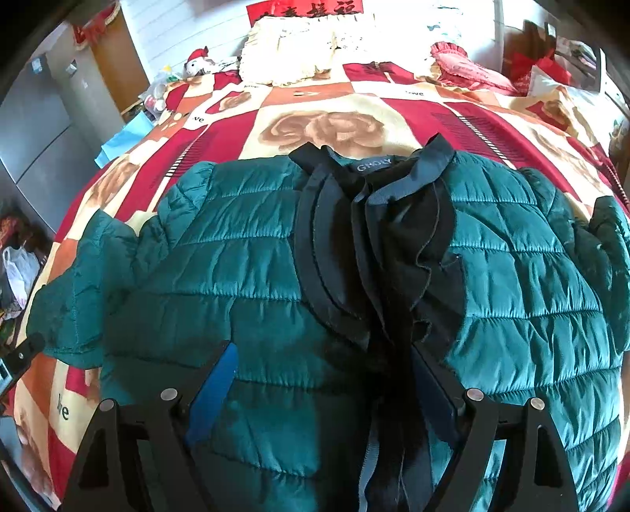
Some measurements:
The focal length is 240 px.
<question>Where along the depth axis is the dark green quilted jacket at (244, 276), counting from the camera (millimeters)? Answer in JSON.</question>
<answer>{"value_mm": 153}</answer>
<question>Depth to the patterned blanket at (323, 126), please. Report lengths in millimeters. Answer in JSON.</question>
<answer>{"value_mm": 316}</answer>
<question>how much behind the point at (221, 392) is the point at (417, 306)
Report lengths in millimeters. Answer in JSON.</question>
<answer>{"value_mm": 35}</answer>
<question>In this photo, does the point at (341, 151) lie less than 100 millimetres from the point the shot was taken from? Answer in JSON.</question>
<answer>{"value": false}</answer>
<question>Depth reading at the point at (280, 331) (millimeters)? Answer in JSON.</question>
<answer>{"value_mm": 131}</answer>
